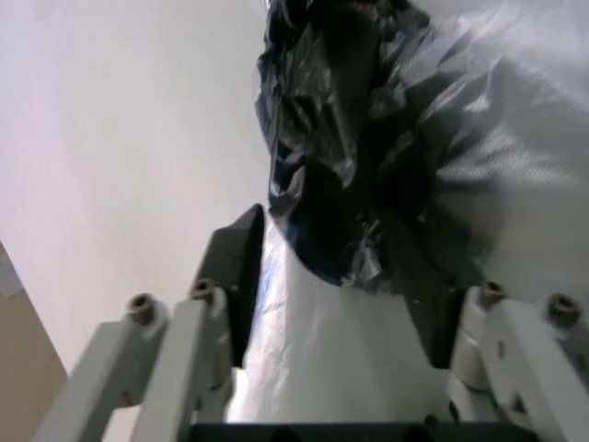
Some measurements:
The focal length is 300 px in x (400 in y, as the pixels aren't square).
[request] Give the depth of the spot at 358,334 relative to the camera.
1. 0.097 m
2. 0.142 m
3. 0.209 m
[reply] 2
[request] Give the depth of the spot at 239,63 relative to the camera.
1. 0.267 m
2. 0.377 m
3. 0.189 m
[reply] 3
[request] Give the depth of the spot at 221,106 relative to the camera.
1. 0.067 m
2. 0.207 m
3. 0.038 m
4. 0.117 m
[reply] 2
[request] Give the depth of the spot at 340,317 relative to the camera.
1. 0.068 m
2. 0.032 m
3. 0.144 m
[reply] 3
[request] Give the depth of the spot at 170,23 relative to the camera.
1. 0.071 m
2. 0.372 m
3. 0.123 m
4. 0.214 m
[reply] 4
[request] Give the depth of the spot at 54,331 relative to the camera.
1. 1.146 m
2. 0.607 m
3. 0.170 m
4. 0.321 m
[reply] 2
